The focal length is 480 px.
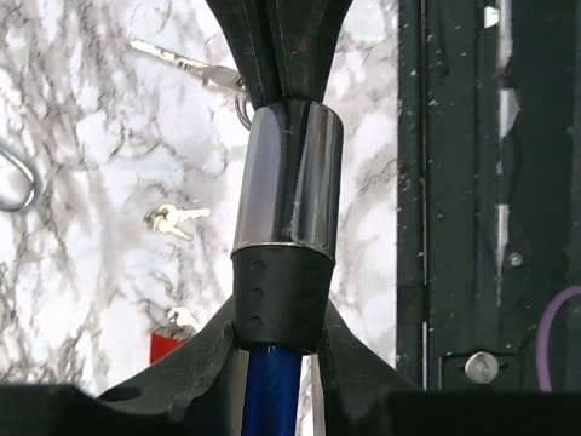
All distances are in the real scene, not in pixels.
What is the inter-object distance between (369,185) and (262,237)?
1.040 ft

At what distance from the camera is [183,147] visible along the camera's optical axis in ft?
1.35

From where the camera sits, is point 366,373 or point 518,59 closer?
point 366,373

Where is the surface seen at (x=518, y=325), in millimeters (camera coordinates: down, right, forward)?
(96, 204, 412)

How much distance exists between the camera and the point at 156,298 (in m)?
0.42

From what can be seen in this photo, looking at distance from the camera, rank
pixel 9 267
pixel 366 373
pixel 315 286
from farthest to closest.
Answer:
pixel 9 267 > pixel 315 286 > pixel 366 373

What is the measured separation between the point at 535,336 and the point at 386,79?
0.861 feet

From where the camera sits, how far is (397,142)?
407 millimetres

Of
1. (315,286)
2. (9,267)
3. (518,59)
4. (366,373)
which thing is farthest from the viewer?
(9,267)

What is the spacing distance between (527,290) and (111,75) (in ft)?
1.33

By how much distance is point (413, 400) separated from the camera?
0.04m

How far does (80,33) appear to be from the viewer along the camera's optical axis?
1.341 feet

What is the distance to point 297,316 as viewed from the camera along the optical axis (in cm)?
10.3

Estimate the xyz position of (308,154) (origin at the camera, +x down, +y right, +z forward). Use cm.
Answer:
(-1.4, 0.4, 11.0)

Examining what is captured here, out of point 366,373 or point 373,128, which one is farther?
point 373,128

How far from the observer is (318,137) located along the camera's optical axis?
112 millimetres

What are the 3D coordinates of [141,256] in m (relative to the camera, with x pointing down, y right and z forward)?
(0.034, -0.132, 0.421)

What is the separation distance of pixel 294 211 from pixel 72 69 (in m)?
0.38

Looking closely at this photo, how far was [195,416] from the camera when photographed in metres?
0.07

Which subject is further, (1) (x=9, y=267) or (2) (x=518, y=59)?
(1) (x=9, y=267)

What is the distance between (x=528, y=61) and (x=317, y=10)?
14.23 inches

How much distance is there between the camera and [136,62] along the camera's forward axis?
40.9 cm

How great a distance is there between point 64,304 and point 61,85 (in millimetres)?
191
